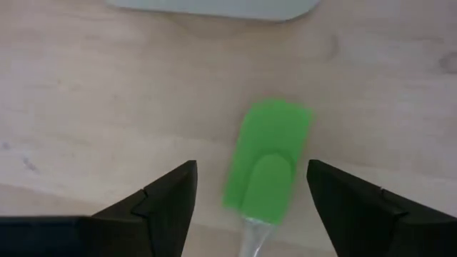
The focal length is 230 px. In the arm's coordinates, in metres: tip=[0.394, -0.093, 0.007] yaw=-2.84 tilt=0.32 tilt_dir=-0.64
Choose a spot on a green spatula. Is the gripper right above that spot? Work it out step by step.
Green spatula: pixel (266, 165)
Spot straight below the gripper: (253, 162)
Offset right in the image: about 0.007 m
Offset up in the image: about -0.001 m
Image right, in the arm's axes = (cos(yaw), sin(yaw)) = (cos(-2.84), sin(-2.84)) = (-0.955, -0.297)
Image up, in the arm's axes = (-sin(yaw), cos(yaw)) = (0.297, -0.955)
Move = offset right * image right + offset up * image up = 0.007 * (-0.955, -0.297) + (-0.001) * (0.297, -0.955) = (-0.007, -0.001) m
New position = tip + move = (0.394, -0.093) + (-0.007, -0.001) = (0.387, -0.094) m
Length of the move = sqrt((-0.007)^2 + (-0.001)^2) = 0.007 m
Lined up (within 0.02 m)? 0.007 < 0.02, so yes
